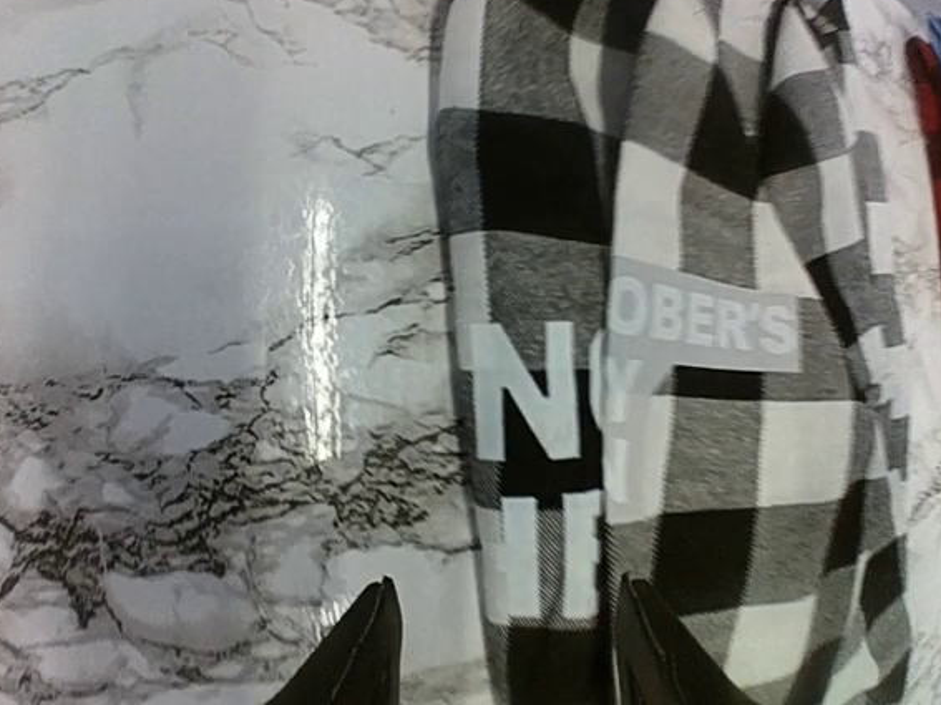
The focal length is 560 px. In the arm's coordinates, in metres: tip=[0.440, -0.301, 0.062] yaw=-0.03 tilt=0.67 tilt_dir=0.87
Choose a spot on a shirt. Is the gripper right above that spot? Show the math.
Shirt: at (656, 150)
Where the gripper would land: (420, 532)
Offset right in the picture ≈ 0.063 m
Offset up in the picture ≈ 0.105 m
Picture right, in the arm's axes = (cos(yaw), sin(yaw)) = (cos(-0.03), sin(-0.03)) = (1.000, -0.030)
Picture up, in the arm's axes = (-sin(yaw), cos(yaw)) = (0.030, 1.000)
Move = offset right × picture right + offset up × picture up = 0.063 × (1.000, -0.030) + 0.105 × (0.030, 1.000) = (0.066, 0.103) m
Target = tip + move = (0.440, -0.301) + (0.066, 0.103) = (0.506, -0.198) m
Distance to move = √(0.066² + 0.103²) = 0.122 m
Lined up (within 0.02 m)? 0.122 ≥ 0.02, so no
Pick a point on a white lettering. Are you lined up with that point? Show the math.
White lettering: at (550, 413)
Where the gripper would land: (420, 532)
Offset right in the picture ≈ 0.028 m
Offset up in the picture ≈ 0.033 m
Picture right, in the arm's axes = (cos(yaw), sin(yaw)) = (cos(-0.03), sin(-0.03)) = (1.000, -0.030)
Picture up, in the arm's axes = (-sin(yaw), cos(yaw)) = (0.030, 1.000)
Move = offset right × picture right + offset up × picture up = 0.028 × (1.000, -0.030) + 0.033 × (0.030, 1.000) = (0.029, 0.032) m
Target = tip + move = (0.440, -0.301) + (0.029, 0.032) = (0.469, -0.269) m
Distance to move = √(0.029² + 0.032²) = 0.043 m
Lined up (within 0.02 m)? 0.043 ≥ 0.02, so no
